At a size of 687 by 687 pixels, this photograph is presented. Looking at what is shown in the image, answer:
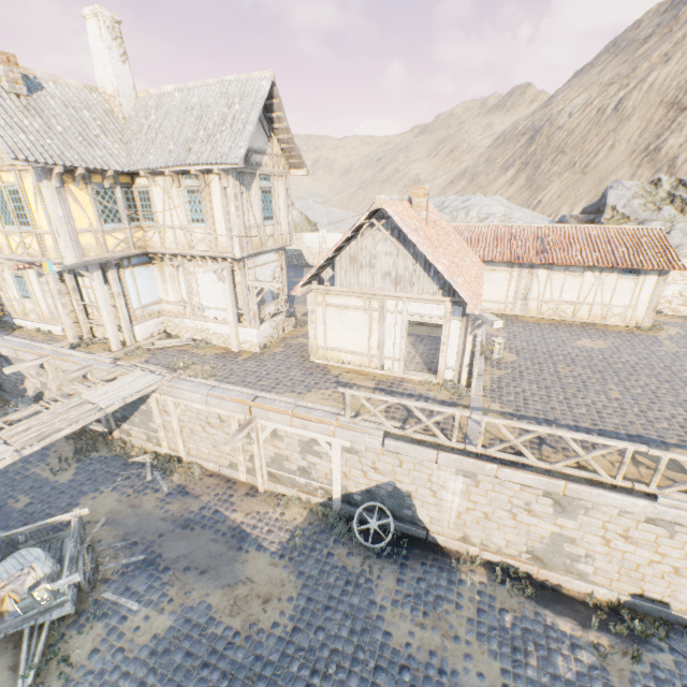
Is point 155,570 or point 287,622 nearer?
point 287,622

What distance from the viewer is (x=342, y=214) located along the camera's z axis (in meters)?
36.4

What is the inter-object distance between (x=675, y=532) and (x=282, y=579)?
9233 millimetres

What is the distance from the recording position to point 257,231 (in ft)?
44.3

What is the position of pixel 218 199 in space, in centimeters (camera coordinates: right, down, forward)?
(-442, -510, 1214)

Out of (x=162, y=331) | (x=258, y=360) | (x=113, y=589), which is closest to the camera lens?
(x=113, y=589)

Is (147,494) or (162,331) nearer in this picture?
(147,494)

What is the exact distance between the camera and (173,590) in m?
8.87

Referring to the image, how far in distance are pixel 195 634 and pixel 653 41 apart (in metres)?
93.5

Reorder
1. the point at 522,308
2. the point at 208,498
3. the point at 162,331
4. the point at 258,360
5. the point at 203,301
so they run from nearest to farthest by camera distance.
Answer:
1. the point at 208,498
2. the point at 258,360
3. the point at 203,301
4. the point at 162,331
5. the point at 522,308

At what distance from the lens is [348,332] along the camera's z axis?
500 inches

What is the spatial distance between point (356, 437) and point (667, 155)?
52.0 metres

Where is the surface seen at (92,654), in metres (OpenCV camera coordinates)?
(-5.58, 6.91, 7.64)

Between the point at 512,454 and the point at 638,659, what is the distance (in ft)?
15.2

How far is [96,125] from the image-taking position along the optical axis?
12555 millimetres

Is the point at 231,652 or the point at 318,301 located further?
the point at 318,301

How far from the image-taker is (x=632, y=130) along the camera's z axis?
44938 millimetres

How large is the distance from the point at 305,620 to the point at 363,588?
1603mm

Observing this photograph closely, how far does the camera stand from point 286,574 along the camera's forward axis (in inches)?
363

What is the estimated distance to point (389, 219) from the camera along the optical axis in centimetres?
1057

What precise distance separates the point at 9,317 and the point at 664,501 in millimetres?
26810

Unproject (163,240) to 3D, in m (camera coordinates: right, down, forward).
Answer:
(-7.18, -4.09, 13.72)

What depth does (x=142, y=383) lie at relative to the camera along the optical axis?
11.7 metres
